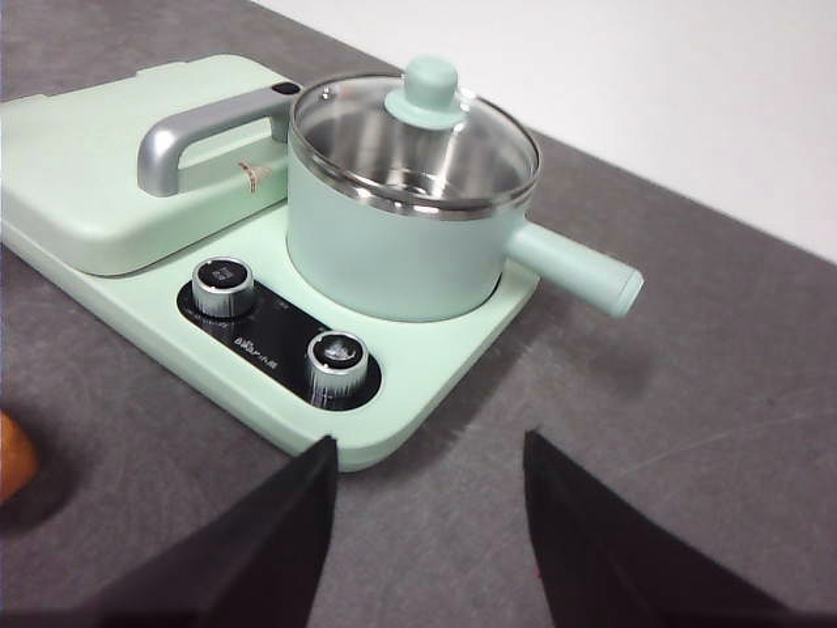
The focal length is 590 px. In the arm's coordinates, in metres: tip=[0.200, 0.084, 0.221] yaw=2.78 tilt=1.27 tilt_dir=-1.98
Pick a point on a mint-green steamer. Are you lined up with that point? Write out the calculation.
Mint-green steamer: at (394, 250)
Where the gripper would land, going straight down: below the picture
Error right in the picture: about -0.007 m
Error up in the picture: about 0.205 m
Picture right, in the arm's axes = (cos(yaw), sin(yaw)) = (cos(2.78), sin(2.78)) = (-0.935, 0.354)
Picture up, in the arm's axes = (-sin(yaw), cos(yaw)) = (-0.354, -0.935)
Move = error right * picture right + error up * picture up = -0.007 * (-0.935, 0.354) + 0.205 * (-0.354, -0.935) = (-0.066, -0.194) m
Target = tip + move = (0.200, 0.084) + (-0.066, -0.194) = (0.134, -0.110) m
Distance to move = sqrt((-0.066)^2 + (-0.194)^2) = 0.205 m
Lined up (within 0.02 m)? 0.205 >= 0.02, so no
